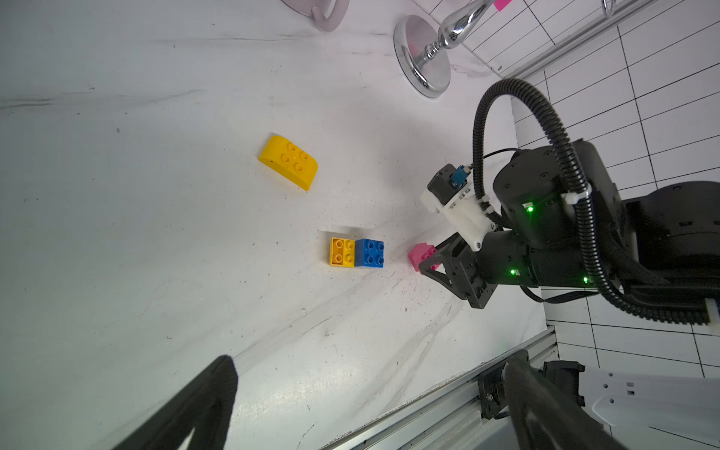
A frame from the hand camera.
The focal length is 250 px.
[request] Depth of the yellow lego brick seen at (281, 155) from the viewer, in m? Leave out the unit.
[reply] 0.279
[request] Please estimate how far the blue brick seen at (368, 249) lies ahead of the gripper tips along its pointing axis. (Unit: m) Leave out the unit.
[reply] 0.200
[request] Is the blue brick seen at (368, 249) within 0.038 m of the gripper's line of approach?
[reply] no
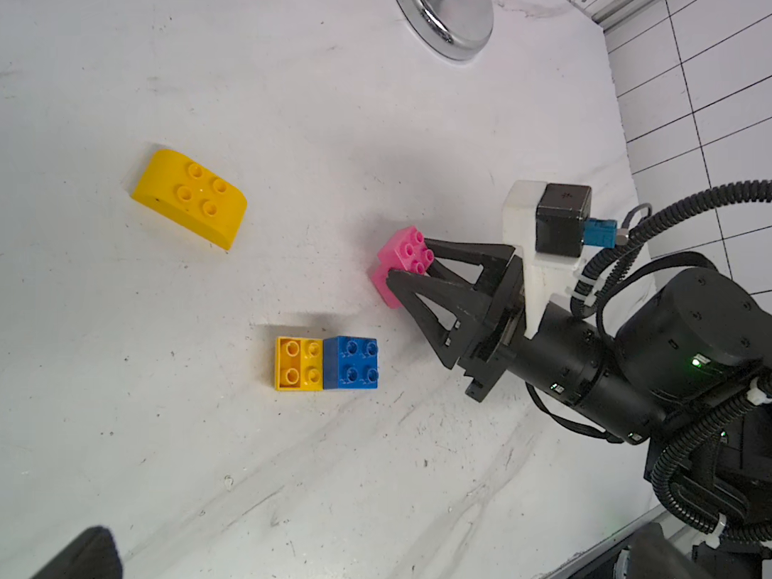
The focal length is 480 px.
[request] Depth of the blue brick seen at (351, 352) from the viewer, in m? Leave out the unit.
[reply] 0.311
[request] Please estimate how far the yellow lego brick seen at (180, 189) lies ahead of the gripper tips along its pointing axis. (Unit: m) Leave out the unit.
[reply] 0.212
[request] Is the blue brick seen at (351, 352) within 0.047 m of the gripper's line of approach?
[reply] no
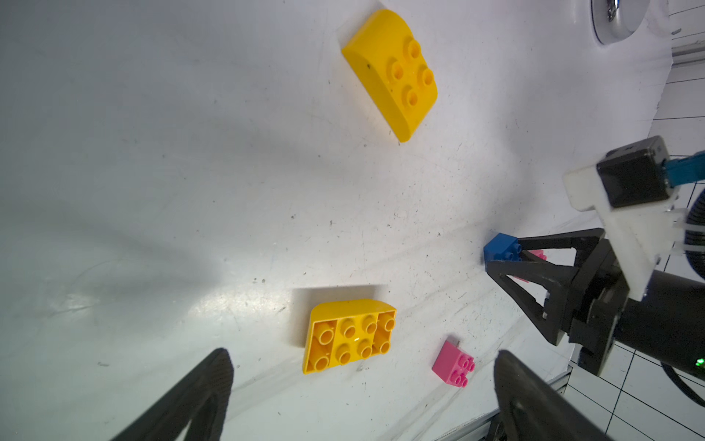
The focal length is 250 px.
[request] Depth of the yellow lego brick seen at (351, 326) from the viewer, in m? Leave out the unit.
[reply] 0.154
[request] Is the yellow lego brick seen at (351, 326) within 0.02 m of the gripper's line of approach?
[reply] no
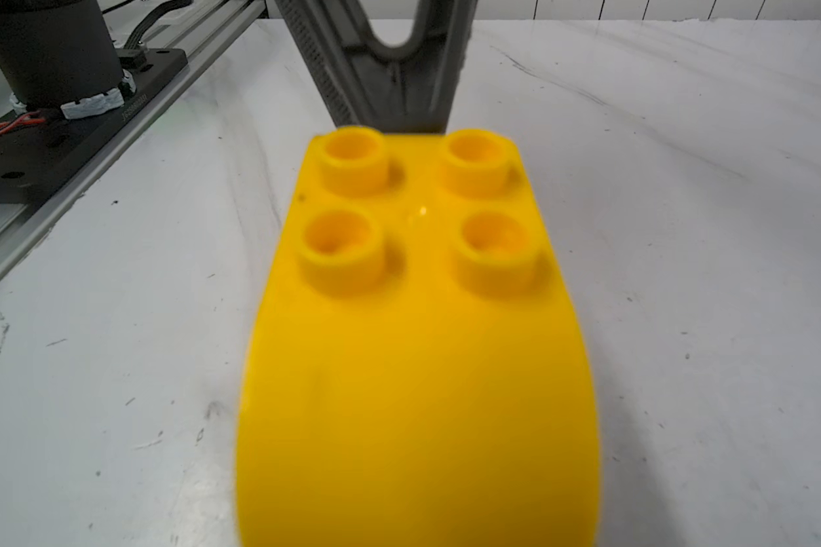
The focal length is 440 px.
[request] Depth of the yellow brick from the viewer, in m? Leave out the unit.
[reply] 0.043
